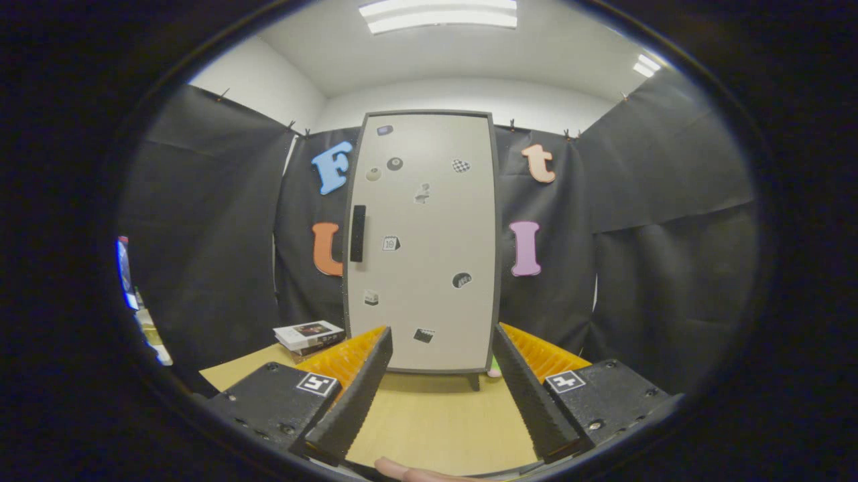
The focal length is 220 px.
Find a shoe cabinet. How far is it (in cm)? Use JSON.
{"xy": [422, 241], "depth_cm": 50.4}
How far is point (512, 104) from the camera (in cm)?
139.5
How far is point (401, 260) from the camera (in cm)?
50.4
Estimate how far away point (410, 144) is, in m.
0.51
